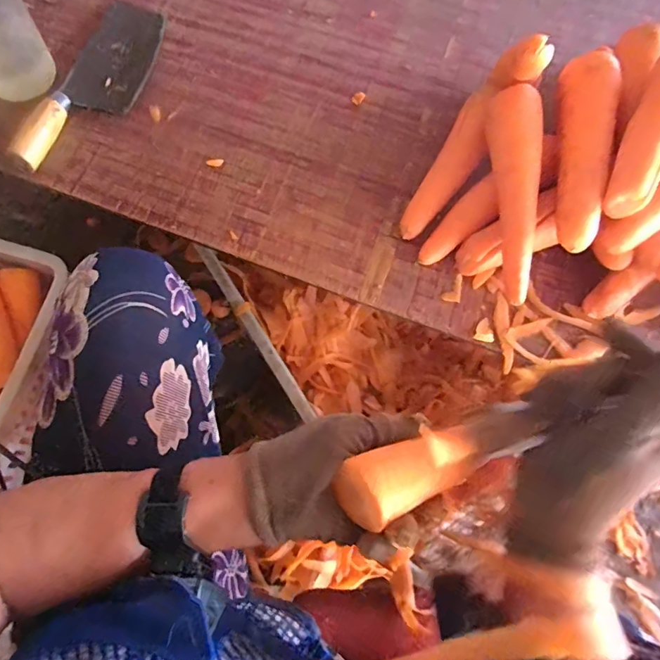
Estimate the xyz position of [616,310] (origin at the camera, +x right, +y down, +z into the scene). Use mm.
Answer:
(270, -18, 469)

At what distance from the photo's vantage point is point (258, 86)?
1.784ft

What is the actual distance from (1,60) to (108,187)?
0.183m

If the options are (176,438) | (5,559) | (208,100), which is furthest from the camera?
(208,100)

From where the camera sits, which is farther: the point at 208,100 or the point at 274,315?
the point at 274,315

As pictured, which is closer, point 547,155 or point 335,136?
point 547,155

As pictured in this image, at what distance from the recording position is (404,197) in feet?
1.672

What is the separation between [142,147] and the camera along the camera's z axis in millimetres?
504

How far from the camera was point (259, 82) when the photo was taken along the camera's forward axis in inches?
21.54

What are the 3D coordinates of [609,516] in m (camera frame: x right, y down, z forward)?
(0.159, 0.108, 0.282)

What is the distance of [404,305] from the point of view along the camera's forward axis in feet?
1.546

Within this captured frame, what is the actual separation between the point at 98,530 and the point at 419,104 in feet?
1.760

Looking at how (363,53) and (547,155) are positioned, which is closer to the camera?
(547,155)

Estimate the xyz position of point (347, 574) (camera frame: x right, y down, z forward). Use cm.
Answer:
(2.3, 35.5, 67.2)

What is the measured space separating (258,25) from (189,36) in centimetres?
8.7

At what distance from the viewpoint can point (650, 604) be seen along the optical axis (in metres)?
0.732

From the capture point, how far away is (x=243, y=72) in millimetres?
549

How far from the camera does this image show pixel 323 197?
19.81 inches

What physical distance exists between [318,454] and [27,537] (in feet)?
0.643

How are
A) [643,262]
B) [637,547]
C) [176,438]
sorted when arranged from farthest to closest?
[637,547], [643,262], [176,438]

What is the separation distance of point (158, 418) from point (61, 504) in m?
0.092

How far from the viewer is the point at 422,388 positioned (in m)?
0.673

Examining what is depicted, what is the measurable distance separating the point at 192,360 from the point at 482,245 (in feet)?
0.975
